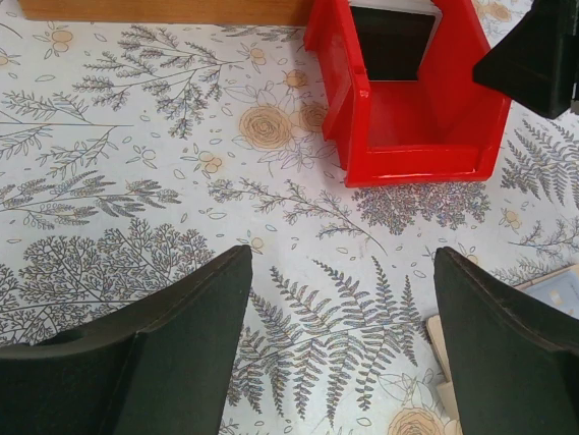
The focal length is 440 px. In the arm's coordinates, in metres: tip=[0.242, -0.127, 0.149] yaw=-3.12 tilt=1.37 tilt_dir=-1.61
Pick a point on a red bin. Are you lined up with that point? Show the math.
Red bin: at (415, 131)
Where the gripper would land if lowered vertically: (278, 334)
Gap right in the image ~ 0.103 m
Gap up in the image ~ 0.173 m
Image right, in the arm's axes = (cos(yaw), sin(yaw)) = (cos(-3.12), sin(-3.12)) = (-1.000, -0.022)
Image up, in the arm's axes = (-sin(yaw), cos(yaw)) = (0.022, -1.000)
Move = gap right * image right + gap up * image up = 0.103 * (-1.000, -0.022) + 0.173 * (0.022, -1.000) = (-0.099, -0.175) m
Target = tip + move = (0.242, -0.127) + (-0.099, -0.175) = (0.143, -0.302) m
Distance to move = sqrt((-0.099)**2 + (-0.175)**2) = 0.201 m
Lined up (within 0.02 m)? 0.201 >= 0.02, so no
